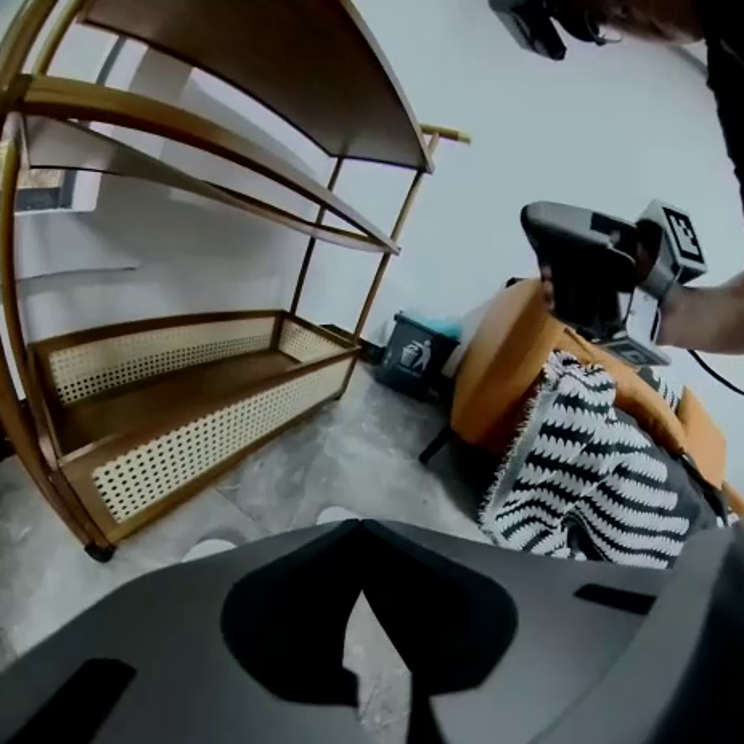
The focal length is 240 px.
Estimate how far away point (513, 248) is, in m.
0.833
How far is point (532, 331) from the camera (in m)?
0.399
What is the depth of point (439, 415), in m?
0.973
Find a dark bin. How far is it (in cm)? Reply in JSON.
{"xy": [416, 354], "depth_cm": 92.7}
